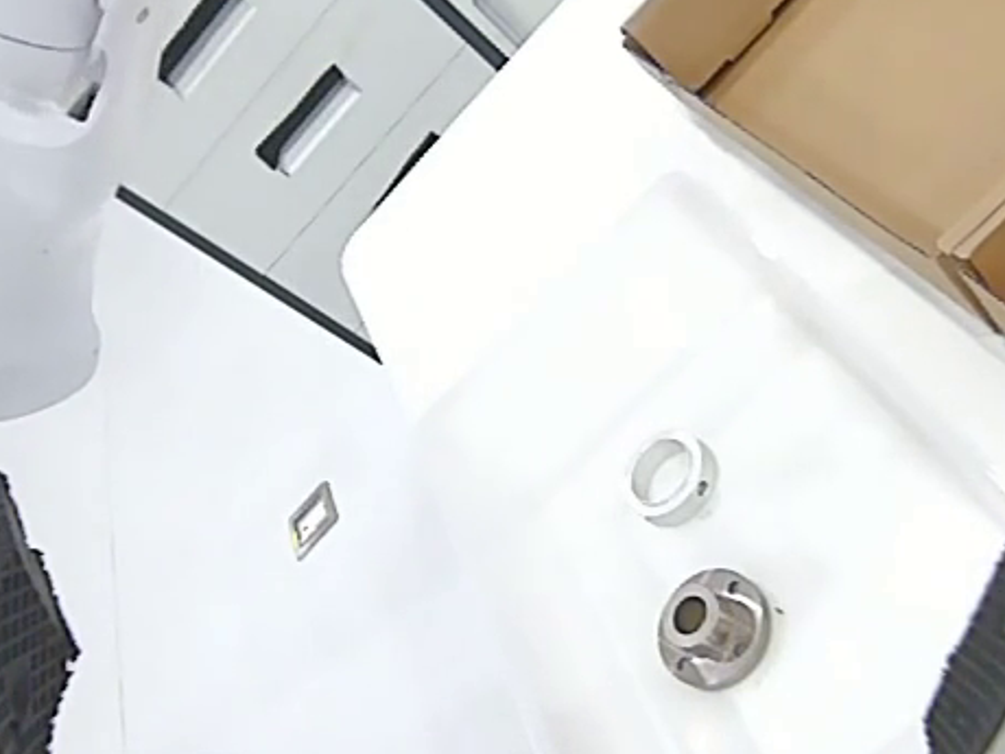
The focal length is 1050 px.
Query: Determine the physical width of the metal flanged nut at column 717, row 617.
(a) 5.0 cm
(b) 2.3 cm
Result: (a)
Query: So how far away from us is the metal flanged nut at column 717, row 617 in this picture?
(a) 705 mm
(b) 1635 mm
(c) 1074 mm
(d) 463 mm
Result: (d)
